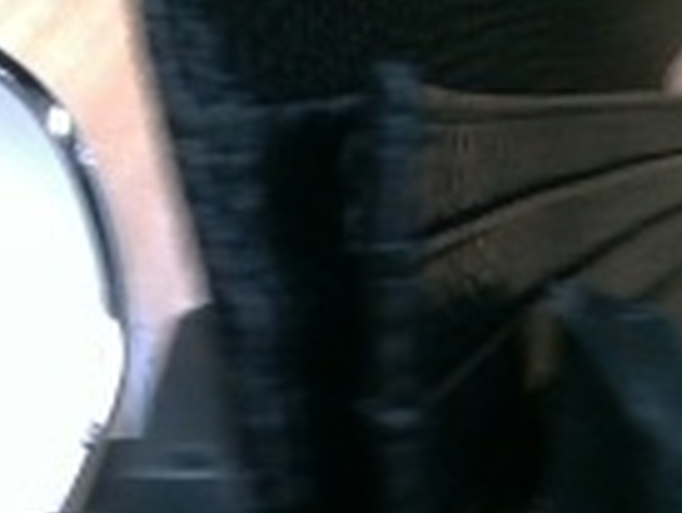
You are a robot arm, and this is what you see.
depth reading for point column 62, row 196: 20 cm
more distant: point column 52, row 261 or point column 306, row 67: point column 52, row 261
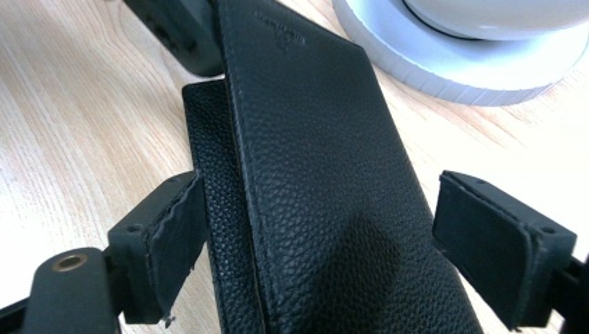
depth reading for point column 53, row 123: 15 cm
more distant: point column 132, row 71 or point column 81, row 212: point column 132, row 71
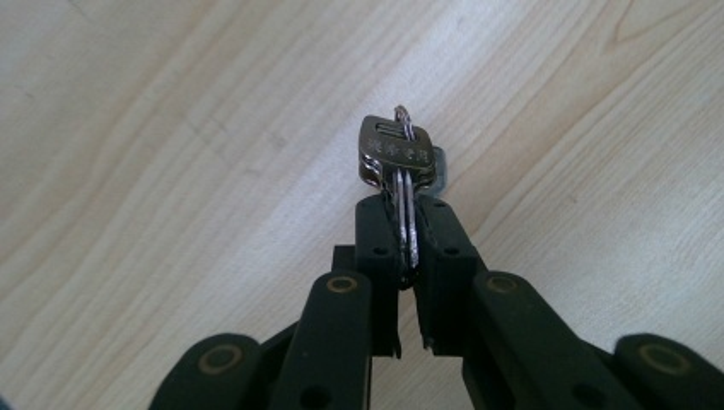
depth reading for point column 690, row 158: 14 cm
